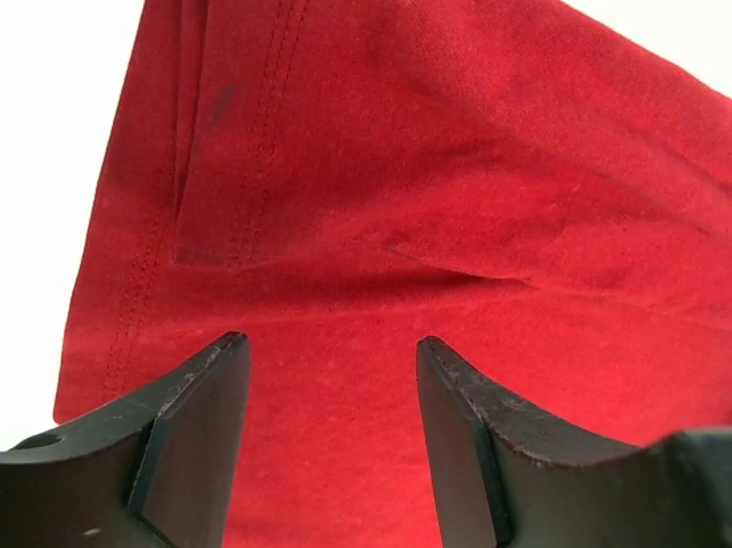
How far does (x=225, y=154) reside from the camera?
0.162m

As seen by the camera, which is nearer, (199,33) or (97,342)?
(199,33)

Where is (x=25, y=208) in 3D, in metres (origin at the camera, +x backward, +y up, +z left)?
(-0.162, 0.021, 0.108)

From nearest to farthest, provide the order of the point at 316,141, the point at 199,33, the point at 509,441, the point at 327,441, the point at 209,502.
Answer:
the point at 509,441, the point at 209,502, the point at 199,33, the point at 316,141, the point at 327,441

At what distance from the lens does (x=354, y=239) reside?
0.192 m

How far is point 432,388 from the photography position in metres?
0.118

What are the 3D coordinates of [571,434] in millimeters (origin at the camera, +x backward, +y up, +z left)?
(-76, -23, -30)

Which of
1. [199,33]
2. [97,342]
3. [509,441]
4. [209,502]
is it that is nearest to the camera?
[509,441]

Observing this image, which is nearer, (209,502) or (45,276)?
(209,502)

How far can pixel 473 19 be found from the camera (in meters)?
0.155

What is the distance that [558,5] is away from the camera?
0.547ft

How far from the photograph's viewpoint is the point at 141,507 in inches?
2.84

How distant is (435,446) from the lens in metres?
0.115

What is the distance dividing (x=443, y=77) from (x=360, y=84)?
0.026 metres

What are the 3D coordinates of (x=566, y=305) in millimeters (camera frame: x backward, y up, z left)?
(-251, -15, -96)

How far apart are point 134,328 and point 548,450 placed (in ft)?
0.541

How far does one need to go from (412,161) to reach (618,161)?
0.074 m

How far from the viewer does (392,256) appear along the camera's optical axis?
20.5 cm

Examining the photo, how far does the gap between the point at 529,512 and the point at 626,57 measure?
0.176m

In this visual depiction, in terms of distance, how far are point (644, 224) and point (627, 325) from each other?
6.8 centimetres

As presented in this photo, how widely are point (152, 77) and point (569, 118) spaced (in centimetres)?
13.2

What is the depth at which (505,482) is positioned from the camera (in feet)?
0.211

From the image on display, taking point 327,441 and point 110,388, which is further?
point 327,441
